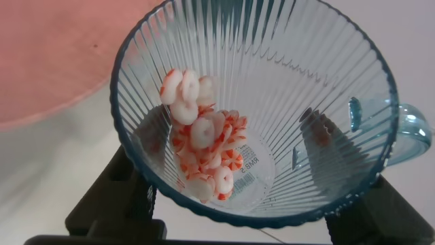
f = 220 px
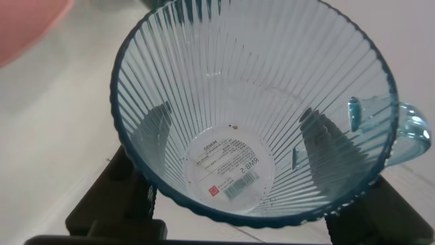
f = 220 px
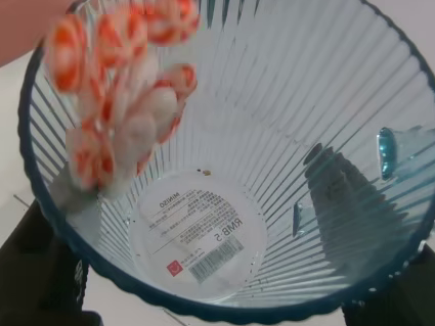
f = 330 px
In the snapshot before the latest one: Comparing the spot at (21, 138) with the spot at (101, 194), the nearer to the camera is the spot at (101, 194).
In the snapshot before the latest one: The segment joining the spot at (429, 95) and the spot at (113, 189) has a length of 53.9 cm.
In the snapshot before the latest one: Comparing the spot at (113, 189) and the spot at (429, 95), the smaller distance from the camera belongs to the spot at (113, 189).
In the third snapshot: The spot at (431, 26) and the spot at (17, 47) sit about 50.5 cm from each other.
